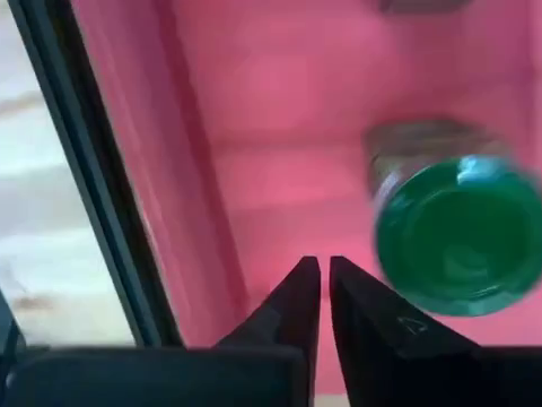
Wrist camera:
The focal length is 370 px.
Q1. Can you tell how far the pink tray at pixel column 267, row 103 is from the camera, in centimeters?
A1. 19.6

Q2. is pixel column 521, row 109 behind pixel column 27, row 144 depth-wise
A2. no

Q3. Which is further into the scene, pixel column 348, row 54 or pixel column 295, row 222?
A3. pixel column 295, row 222

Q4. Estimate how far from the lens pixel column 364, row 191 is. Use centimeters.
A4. 20.0

